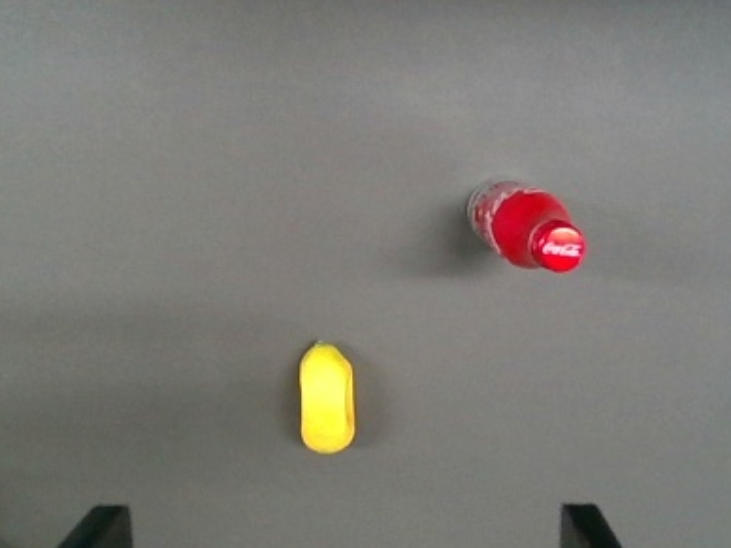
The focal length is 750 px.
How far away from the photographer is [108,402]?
2.056 ft

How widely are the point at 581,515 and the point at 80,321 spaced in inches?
21.48

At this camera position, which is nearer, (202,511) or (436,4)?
(436,4)

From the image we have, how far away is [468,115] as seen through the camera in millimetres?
584

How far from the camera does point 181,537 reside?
2.148ft

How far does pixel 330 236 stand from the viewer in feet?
1.97

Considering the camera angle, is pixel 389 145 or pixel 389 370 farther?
pixel 389 370

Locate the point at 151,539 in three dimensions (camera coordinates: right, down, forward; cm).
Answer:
(-18.7, 23.3, 66.6)

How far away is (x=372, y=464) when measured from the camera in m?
0.64

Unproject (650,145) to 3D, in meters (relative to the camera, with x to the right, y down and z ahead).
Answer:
(0.229, -0.103, 0.592)

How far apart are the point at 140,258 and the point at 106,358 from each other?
89 millimetres

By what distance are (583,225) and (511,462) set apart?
214mm

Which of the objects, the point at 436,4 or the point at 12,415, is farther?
the point at 12,415

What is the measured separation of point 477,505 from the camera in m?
0.66

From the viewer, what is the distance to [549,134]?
58.8 centimetres

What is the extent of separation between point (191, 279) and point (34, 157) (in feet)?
0.49

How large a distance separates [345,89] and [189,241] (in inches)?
6.80

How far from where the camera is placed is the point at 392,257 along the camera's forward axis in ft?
1.99

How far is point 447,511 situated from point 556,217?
0.31 meters

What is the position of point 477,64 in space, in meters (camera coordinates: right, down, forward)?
(0.087, -0.163, 0.577)

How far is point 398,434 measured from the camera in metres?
0.64
